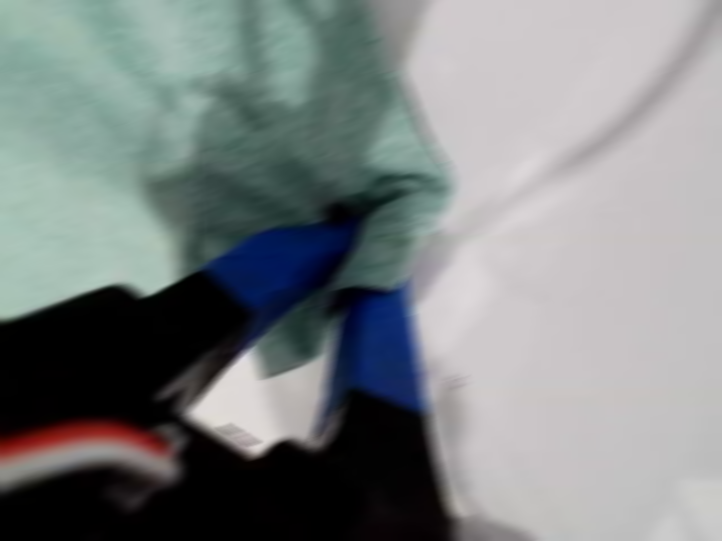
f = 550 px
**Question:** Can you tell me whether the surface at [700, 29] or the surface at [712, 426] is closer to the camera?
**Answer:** the surface at [700, 29]

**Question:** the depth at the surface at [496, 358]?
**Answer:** ~18.2 cm

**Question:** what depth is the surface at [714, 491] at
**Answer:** ~19.1 cm

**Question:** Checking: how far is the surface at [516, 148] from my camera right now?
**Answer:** ~14.4 cm

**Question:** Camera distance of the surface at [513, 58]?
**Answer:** ~13.3 cm

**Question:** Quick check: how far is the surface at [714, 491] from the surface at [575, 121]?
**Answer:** ~14.3 cm

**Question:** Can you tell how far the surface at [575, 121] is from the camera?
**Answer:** ~13.7 cm

